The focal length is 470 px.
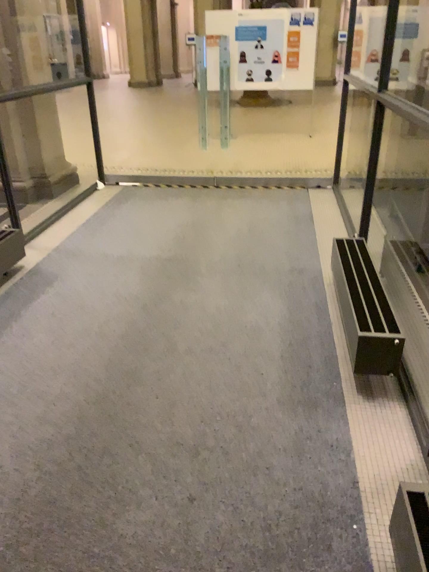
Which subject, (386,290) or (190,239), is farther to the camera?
(190,239)

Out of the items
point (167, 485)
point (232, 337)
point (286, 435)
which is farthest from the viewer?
point (232, 337)

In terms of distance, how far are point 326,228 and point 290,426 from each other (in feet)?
8.00

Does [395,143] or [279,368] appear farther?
[395,143]

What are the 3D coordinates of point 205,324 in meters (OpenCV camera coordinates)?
(-0.05, 0.26, 2.74)

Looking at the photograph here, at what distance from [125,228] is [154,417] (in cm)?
246

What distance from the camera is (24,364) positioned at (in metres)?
2.43

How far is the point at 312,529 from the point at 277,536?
0.12 m

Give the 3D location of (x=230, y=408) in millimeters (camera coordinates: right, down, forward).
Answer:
(74, 574, 2105)

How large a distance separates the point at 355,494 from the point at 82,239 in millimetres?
3026

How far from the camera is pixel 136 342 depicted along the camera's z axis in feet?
8.51

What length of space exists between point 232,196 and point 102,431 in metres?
3.36

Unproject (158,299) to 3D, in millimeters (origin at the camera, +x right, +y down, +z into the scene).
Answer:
(-350, 125, 3020)

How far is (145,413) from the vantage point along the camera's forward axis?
208cm

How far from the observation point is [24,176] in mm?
4887

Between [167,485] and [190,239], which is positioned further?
[190,239]

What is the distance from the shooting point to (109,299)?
9.93ft

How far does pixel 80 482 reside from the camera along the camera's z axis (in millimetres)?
1747

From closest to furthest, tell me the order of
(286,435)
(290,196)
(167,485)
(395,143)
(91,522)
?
1. (91,522)
2. (167,485)
3. (286,435)
4. (395,143)
5. (290,196)

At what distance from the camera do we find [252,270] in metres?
3.37

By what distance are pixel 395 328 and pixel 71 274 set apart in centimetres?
222

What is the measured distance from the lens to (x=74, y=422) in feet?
6.68

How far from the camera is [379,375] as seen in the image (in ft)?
7.30
